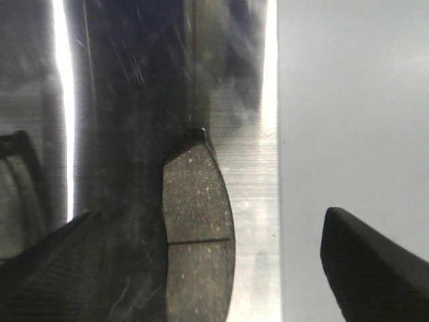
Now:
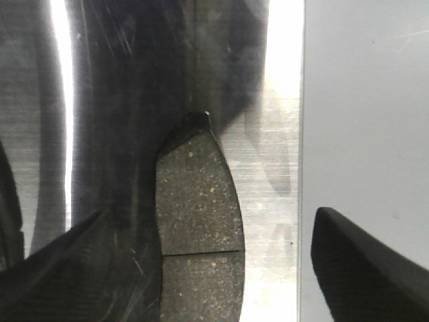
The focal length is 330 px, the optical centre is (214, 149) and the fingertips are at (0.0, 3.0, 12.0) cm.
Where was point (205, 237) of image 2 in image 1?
[202, 227]
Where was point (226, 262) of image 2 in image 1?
[219, 248]
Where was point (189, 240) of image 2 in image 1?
[189, 230]
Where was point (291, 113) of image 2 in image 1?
[270, 129]
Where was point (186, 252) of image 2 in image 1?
[186, 240]
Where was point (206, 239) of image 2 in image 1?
[203, 229]
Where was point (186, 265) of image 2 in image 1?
[187, 251]
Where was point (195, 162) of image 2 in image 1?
[194, 167]
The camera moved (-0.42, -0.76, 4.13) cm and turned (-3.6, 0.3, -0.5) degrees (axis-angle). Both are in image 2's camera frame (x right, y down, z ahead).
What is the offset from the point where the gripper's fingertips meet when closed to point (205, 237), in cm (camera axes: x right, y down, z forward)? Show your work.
Match in image 1: (202, 227)
Lens distortion: small
Corrected for the turn = (202, 227) rotated by (3.6, -0.3, 0.5) degrees = (200, 205)
Disparity in y = 205 − 237 = -32 px
Pixels from centre = 205 − 149 = 56 px
Depth = (focal length × move down − pixels from centre × move ahead) ÷ disparity = (330 × (-0.76) − 56 × 4.13) ÷ (-32) = (-250.8 − 231.28) ÷ (-32) = -482.08 ÷ (-32) = 15.1 cm
Right of the camera = (x − centre x) × depth ÷ focal length = (205 − 214) × 15.1 ÷ 330 = -0.4 cm
Down from the camera = (y − centre y) × depth ÷ focal length = (237 − 149) × 15.1 ÷ 330 = 4.0 cm
From the fingertips = (right, down, depth) − fingertips = (-0.4, 4.0, 15.1) − (0.0, 3.0, 12.0) = (-0.4, 1.0, 3.1) cm
Between the fingers? no
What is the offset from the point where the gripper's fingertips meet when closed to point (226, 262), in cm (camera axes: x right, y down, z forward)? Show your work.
Match in image 1: (219, 248)
Lens distortion: small
Corrected for the turn = (219, 248) rotated by (3.6, -0.3, 0.5) degrees = (216, 226)
Disparity in y = 226 − 262 = -36 px
Pixels from centre = 226 − 149 = 77 px
Depth = (focal length × move down − pixels from centre × move ahead) ÷ disparity = (330 × (-0.76) − 77 × 4.13) ÷ (-36) = (-250.8 − 318.01) ÷ (-36) = -568.81 ÷ (-36) = 15.8 cm
Right of the camera = (x − centre x) × depth ÷ focal length = (226 − 214) × 15.8 ÷ 330 = 0.6 cm
Down from the camera = (y − centre y) × depth ÷ focal length = (262 − 149) × 15.8 ÷ 330 = 5.4 cm
From the fingertips = (right, down, depth) − fingertips = (0.6, 5.4, 15.8) − (0.0, 3.0, 12.0) = (0.6, 2.4, 3.8) cm
Between the fingers? no
